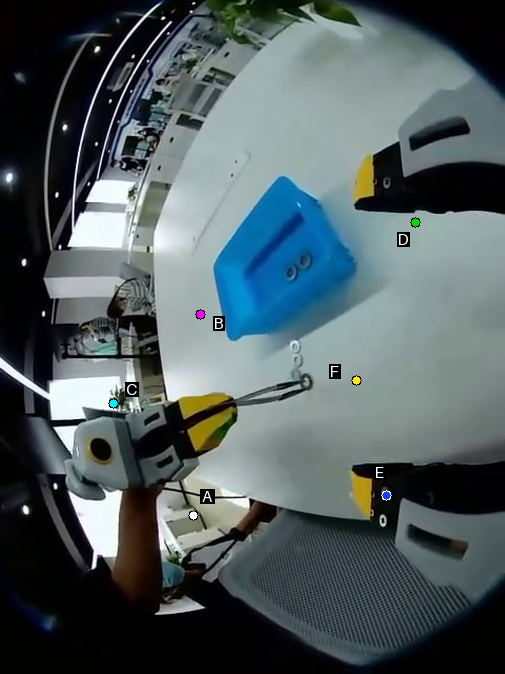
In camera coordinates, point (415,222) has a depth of 5.2 in.
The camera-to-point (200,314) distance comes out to 18.9 in.
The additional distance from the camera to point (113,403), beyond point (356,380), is 97.7 in.
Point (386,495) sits 2.4 in from the camera.
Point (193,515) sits 114.8 in from the camera.
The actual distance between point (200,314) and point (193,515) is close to 166.1 in.
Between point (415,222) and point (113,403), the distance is 140.5 in.
